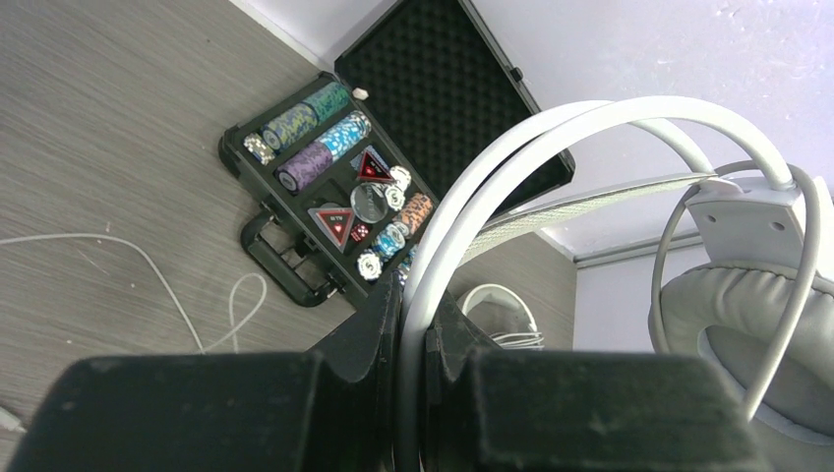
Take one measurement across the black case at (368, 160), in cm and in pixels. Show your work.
True size ≈ 40.7 cm
Edge pixels: (247, 251), (506, 58)
Size in pixels = sqrt((506 - 247)^2 + (251 - 58)^2) = 323 px
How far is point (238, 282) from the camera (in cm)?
51.8
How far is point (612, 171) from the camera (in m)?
0.781
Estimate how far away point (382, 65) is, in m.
0.614
